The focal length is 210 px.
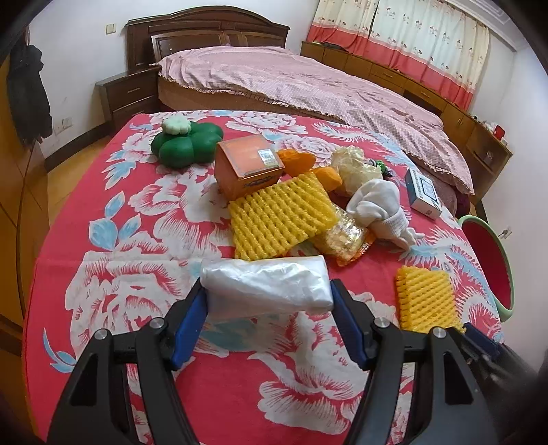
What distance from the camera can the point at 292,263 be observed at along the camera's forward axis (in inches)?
4.36

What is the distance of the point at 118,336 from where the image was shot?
64 mm

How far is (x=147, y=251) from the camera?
151mm

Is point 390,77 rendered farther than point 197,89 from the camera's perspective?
Yes

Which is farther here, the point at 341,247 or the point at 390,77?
the point at 390,77

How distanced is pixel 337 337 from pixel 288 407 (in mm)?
61

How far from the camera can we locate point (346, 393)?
10.3 centimetres

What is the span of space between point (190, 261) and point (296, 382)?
0.118m

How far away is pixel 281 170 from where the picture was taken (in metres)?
0.172

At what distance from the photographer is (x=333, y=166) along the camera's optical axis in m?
0.204

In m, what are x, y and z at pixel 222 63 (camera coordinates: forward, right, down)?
(1.055, -0.324, -1.080)

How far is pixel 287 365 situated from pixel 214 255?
0.322 feet

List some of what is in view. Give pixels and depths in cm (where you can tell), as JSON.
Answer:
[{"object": "crumpled clear plastic bag", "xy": [267, 286]}, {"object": "flowered counter", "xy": [113, 246], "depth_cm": 14.7}]

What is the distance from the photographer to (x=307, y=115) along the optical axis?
2.357 ft

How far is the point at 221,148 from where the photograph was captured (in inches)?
6.25

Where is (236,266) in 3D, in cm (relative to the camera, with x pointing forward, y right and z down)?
(10.2, -1.7, 2.0)

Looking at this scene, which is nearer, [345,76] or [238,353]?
[238,353]

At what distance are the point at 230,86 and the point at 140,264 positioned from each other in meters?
0.985
